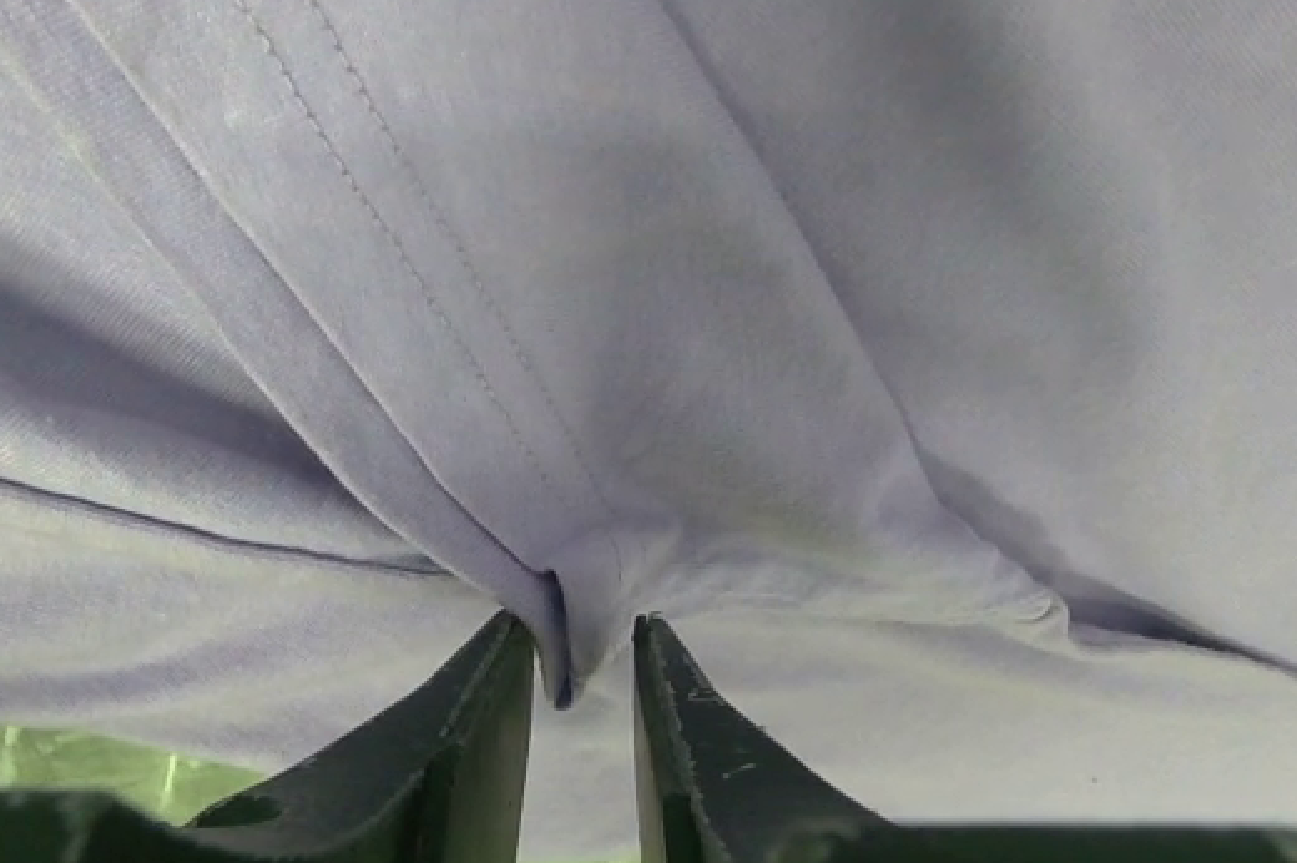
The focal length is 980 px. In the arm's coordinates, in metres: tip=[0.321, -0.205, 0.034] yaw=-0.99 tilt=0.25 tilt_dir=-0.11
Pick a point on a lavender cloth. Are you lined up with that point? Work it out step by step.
Lavender cloth: at (824, 213)
Spot straight below the gripper: (572, 578)
Gap right in the picture ≈ 0.037 m
Gap up in the picture ≈ 0.057 m
Picture right, in the arm's axes = (cos(yaw), sin(yaw)) = (cos(-0.99), sin(-0.99)) = (0.549, -0.836)
Picture up, in the arm's axes = (-sin(yaw), cos(yaw)) = (0.836, 0.549)
Move = gap right × picture right + gap up × picture up = 0.037 × (0.549, -0.836) + 0.057 × (0.836, 0.549) = (0.068, 0.000) m
New position = tip + move = (0.321, -0.205) + (0.068, 0.000) = (0.389, -0.205) m
Length of the move = √(0.068² + 0.000²) = 0.068 m
Lined up (within 0.02 m)? 0.068 ≥ 0.02, so no
